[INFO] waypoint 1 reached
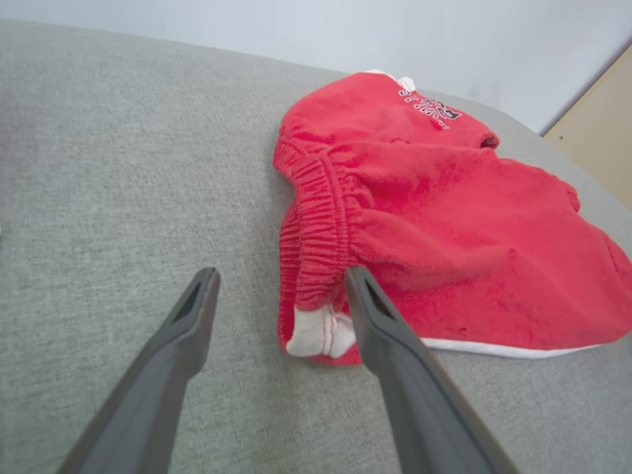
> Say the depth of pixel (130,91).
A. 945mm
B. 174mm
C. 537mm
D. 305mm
B
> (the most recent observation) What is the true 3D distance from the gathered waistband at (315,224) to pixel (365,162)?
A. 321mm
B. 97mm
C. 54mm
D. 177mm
C
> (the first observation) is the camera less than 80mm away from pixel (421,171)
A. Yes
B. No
B
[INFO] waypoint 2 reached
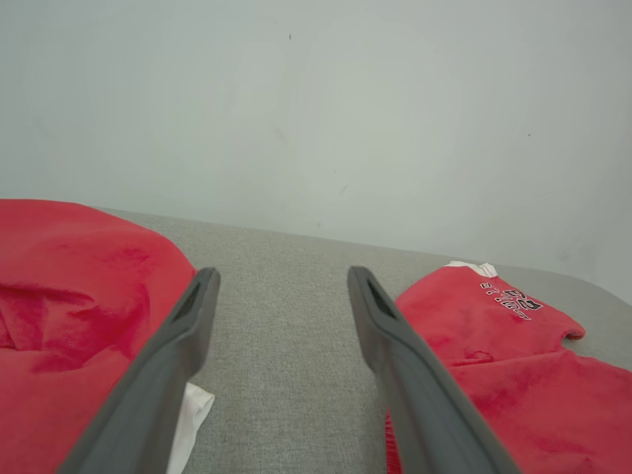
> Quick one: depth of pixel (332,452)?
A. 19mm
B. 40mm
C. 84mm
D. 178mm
D
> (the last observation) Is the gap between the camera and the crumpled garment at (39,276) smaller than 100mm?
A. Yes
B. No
B
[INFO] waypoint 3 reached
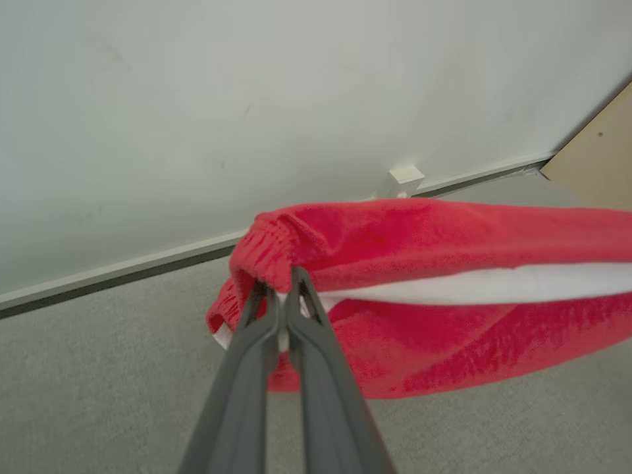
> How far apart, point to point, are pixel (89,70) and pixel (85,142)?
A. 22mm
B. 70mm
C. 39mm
B
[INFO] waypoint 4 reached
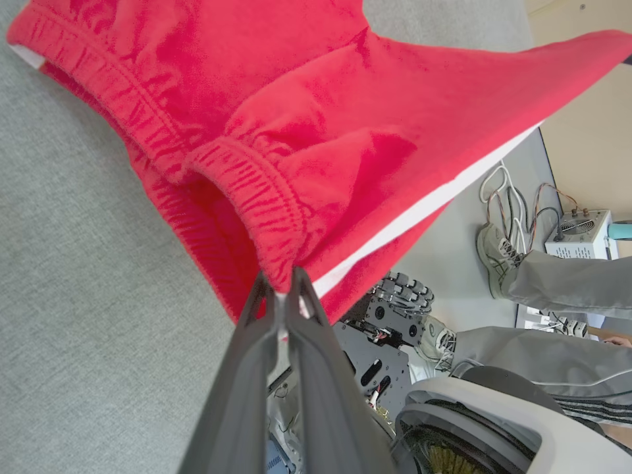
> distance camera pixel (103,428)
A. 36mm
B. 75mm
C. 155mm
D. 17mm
C
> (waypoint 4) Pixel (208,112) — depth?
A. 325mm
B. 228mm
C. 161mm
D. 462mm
C
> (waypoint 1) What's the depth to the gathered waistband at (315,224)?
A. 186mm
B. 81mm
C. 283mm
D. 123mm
D
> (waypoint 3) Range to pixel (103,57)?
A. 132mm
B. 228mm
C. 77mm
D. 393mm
B
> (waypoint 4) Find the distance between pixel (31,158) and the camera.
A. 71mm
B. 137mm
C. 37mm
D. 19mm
B
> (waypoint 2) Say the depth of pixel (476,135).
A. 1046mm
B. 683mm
B
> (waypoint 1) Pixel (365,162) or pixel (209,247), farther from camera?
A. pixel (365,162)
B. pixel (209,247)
A
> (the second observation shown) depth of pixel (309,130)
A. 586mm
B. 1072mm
A
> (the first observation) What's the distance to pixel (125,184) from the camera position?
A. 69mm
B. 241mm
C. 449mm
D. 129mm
D
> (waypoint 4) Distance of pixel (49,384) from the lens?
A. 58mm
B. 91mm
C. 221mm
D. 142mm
D
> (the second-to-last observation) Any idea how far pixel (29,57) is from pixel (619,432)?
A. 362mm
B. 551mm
B
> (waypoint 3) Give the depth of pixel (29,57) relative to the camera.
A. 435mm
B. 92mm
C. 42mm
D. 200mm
D
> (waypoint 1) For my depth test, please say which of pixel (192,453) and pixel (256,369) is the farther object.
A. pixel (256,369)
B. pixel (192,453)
A
